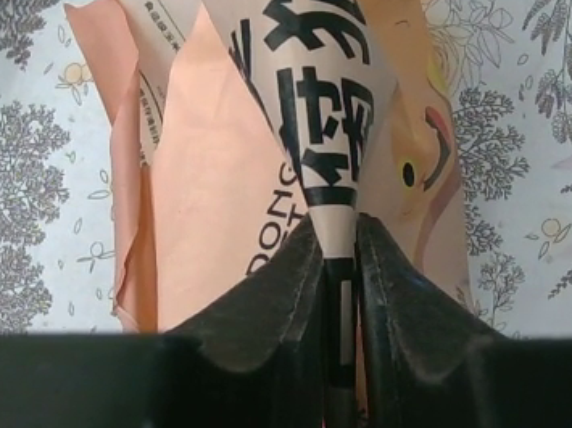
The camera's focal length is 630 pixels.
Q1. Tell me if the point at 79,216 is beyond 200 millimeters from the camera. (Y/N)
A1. Y

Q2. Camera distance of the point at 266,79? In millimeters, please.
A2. It's 120 millimeters away.

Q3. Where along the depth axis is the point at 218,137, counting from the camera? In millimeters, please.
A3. Around 171 millimeters.

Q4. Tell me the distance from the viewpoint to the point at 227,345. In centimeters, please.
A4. 7.7 centimeters or so.

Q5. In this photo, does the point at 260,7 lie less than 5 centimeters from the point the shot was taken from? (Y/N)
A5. N

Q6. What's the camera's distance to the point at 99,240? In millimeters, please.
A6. Estimated at 305 millimeters.

